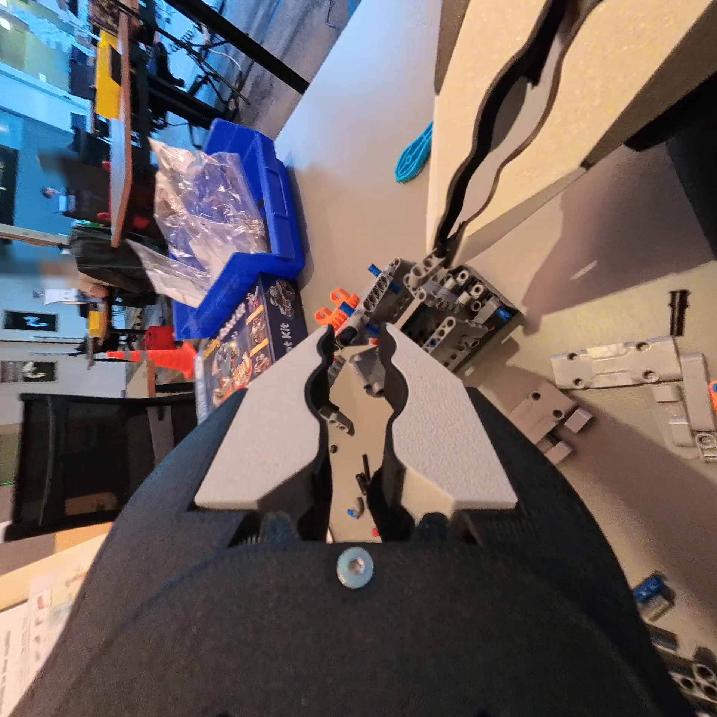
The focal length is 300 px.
camera-to-spot at (541, 21) distance:
9.2 centimetres
estimated depth of the spot at (631, 208):
17.6 centimetres
the spot at (671, 91) depth (from camera):
8.3 centimetres
the spot at (180, 410) camera distance:
133.5 centimetres
closer to viewer the spot at (114, 526) vs the spot at (43, 9):
The spot at (114, 526)
